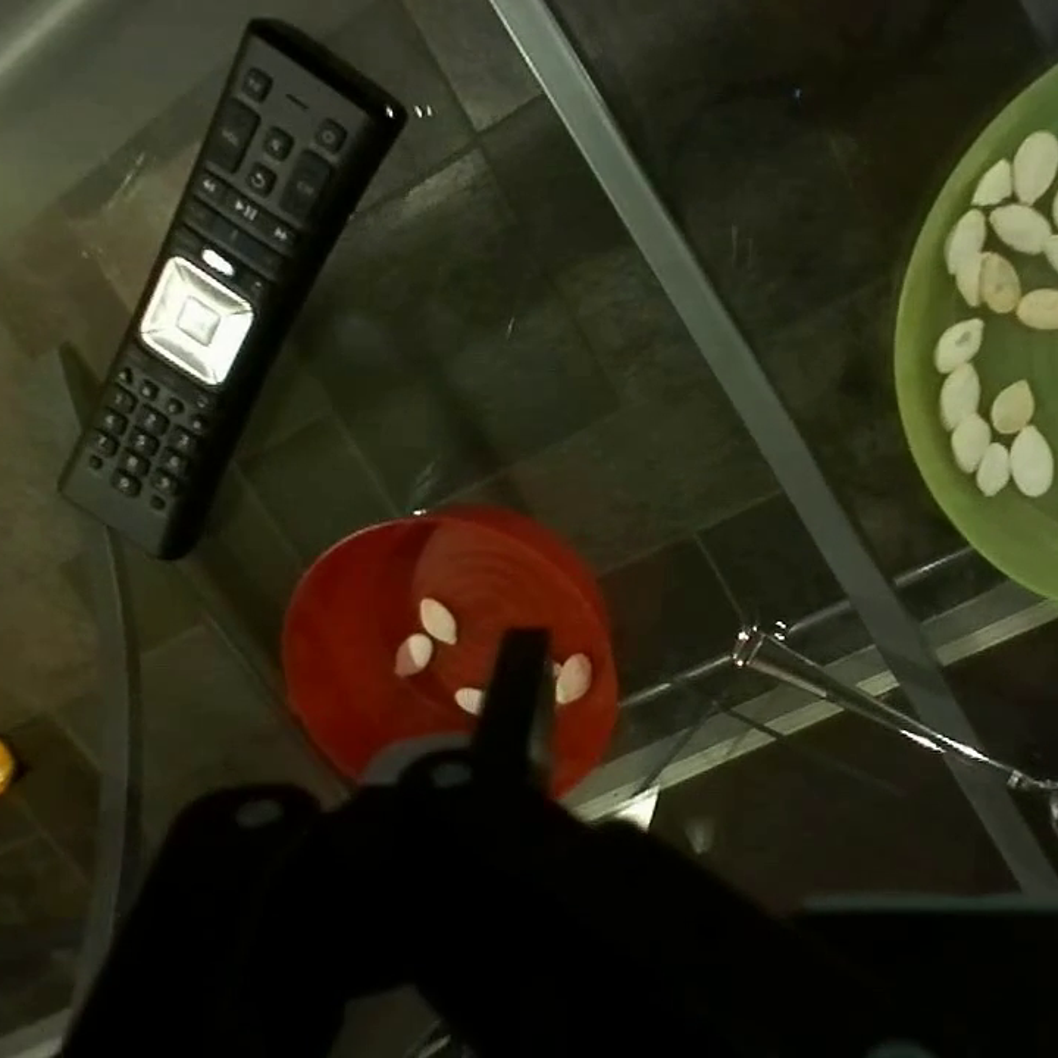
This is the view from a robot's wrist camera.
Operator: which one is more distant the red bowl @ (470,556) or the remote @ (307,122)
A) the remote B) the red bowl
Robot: B)
